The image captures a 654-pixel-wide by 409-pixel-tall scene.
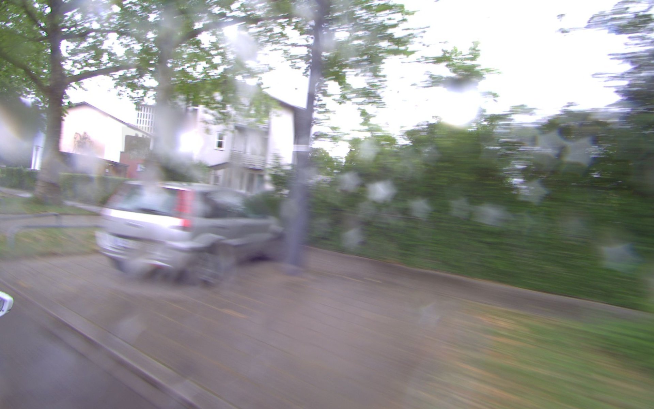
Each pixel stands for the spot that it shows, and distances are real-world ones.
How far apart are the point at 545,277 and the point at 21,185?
32627mm

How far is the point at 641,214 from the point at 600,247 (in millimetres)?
901

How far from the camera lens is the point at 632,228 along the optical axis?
6.56m

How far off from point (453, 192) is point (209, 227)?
19.6 ft

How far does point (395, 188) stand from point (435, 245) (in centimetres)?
192

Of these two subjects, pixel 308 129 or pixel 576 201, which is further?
pixel 576 201

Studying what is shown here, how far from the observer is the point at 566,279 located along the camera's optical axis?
714 cm

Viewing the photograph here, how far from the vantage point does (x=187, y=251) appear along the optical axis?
4652mm

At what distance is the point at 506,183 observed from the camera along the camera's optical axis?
794 cm

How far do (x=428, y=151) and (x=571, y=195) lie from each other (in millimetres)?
3265

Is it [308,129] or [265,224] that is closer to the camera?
[308,129]

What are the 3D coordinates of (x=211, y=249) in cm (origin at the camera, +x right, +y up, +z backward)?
(-181, -53, -520)

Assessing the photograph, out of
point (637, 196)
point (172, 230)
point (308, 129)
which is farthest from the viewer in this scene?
point (637, 196)

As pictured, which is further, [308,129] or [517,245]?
[517,245]

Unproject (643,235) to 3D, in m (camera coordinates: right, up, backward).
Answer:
(6.08, -0.40, -6.49)

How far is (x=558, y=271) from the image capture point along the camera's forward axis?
721 cm

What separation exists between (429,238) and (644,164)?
441 cm

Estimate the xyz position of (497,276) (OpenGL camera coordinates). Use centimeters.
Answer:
(392, -141, -780)

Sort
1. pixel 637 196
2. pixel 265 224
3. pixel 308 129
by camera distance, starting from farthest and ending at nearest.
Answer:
pixel 637 196
pixel 265 224
pixel 308 129

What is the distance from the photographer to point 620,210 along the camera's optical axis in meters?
6.88

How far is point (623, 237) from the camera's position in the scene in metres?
6.67

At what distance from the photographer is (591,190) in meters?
7.54

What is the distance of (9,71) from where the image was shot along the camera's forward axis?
1927 centimetres
